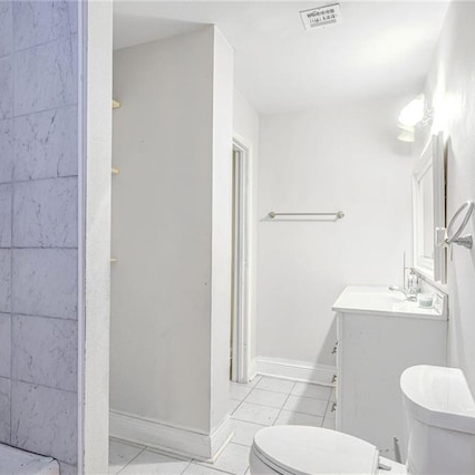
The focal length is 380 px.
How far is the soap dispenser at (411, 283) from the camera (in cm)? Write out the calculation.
Opposite edges: (412, 268), (412, 294)
True span ~ 18.4 cm
Apparent span = 294 - 268 = 26 px
Depth = focal length * true span / apparent span = 380 * 18.4 / 26 = 268.9 cm
